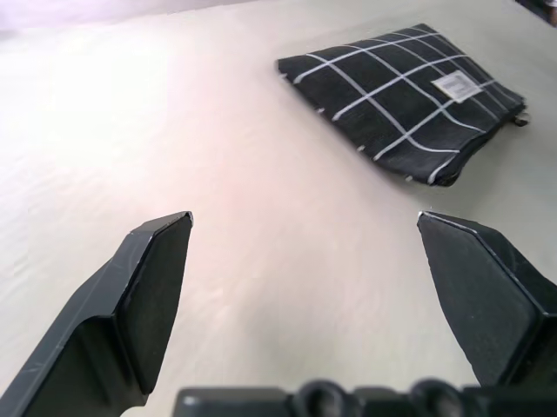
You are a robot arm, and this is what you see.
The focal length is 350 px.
**Tell me if pixel (237, 338) is nearer to the camera than 0.17 metres.**
yes

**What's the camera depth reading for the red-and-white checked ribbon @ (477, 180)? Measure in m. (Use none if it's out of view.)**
none

**Which one is farther, camera-wise: pixel (373, 226) or the pouch @ (405, 96)? (Use none if it's out of view.)**
pouch @ (405, 96)

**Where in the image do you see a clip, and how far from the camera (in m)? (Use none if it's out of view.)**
none

**Camera distance of pixel (393, 324)? Measure in m.**
0.155

